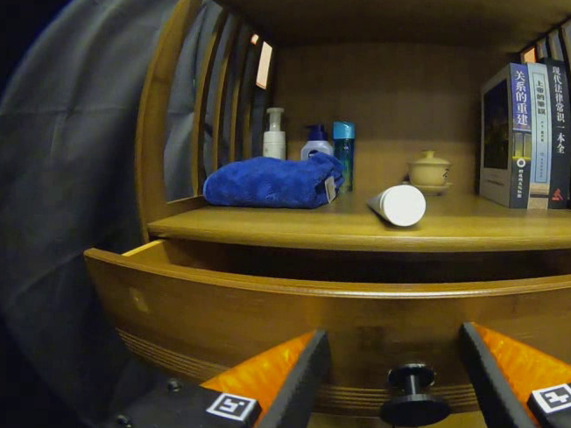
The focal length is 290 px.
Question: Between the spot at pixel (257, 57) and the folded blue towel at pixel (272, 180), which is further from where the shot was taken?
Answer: spot at pixel (257, 57)

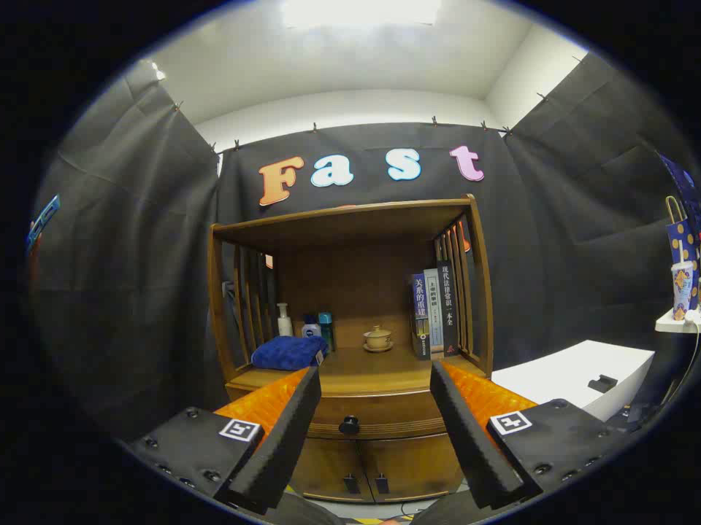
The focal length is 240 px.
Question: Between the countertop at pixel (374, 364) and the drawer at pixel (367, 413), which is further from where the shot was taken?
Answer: countertop

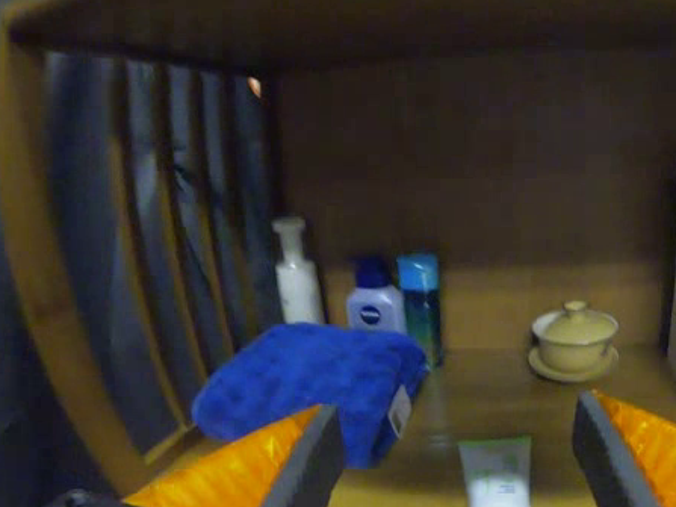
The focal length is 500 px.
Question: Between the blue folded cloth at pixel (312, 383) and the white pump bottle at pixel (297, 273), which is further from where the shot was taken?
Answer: white pump bottle

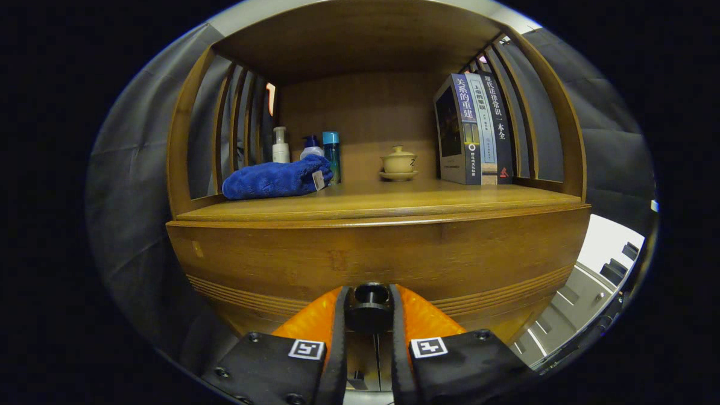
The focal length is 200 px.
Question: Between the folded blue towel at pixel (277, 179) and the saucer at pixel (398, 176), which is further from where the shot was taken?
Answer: saucer

